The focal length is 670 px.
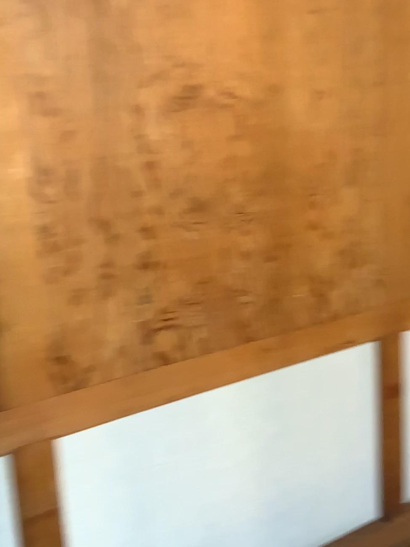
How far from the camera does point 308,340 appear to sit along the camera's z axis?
209cm

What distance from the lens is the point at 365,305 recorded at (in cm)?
222

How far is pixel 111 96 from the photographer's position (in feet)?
5.26

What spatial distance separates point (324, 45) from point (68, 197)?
918mm

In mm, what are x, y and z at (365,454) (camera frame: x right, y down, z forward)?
(551, 622, 2352)

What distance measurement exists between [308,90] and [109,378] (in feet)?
3.26

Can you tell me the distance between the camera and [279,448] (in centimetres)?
212

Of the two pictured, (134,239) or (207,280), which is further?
(207,280)

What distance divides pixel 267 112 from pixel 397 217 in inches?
25.5

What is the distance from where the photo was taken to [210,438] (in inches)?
76.8

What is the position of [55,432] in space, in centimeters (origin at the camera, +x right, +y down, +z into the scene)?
(-36, 39, 163)

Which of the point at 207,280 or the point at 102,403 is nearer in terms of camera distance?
the point at 102,403

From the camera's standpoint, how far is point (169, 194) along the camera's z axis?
5.68 ft

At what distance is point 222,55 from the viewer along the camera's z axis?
177cm

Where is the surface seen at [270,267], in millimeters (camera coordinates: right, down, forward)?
(189, -17, 1961)

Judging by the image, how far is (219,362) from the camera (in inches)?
74.7

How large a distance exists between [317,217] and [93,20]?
88cm

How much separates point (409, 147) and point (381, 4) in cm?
46

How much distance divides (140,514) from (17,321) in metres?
0.68

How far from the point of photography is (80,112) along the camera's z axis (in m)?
1.56
